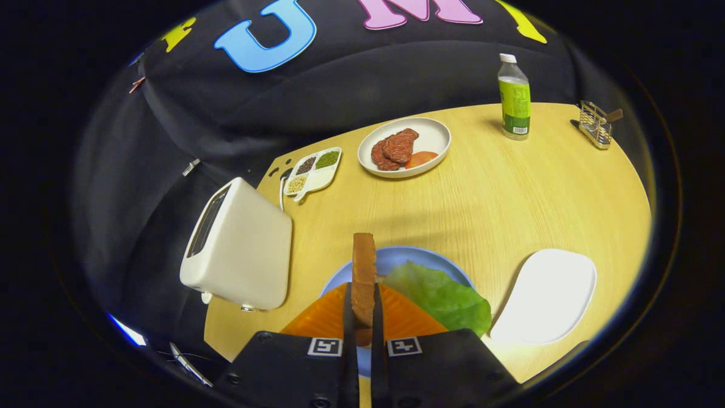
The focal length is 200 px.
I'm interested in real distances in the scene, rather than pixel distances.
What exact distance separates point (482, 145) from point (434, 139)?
0.345 feet

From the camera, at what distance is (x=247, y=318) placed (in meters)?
0.273

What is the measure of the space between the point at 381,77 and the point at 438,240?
0.505 m

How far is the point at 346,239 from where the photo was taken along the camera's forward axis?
316mm

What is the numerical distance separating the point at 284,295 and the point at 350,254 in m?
0.133

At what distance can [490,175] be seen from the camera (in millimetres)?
283

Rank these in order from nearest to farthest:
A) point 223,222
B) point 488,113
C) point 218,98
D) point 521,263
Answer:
1. point 521,263
2. point 223,222
3. point 488,113
4. point 218,98

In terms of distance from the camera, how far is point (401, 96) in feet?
1.624

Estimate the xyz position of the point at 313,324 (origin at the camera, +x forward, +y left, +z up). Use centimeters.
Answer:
(8.1, 2.5, -6.9)

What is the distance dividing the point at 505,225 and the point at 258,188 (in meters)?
0.696

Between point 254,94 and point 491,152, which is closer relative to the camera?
point 491,152

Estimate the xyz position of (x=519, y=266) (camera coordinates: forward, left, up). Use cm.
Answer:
(17.6, -19.1, -8.6)

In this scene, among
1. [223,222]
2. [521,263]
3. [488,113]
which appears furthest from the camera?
[488,113]

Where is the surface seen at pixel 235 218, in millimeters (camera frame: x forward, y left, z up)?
(246, 183, -23)

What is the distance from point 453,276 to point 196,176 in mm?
1009

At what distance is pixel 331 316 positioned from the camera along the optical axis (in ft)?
0.298

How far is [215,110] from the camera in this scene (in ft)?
1.763

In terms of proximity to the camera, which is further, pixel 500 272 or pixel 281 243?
pixel 281 243

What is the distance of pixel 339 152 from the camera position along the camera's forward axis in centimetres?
49.8

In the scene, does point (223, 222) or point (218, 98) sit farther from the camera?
point (218, 98)

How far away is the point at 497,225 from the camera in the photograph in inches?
8.93

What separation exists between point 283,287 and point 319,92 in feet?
1.925

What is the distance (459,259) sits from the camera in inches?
8.67
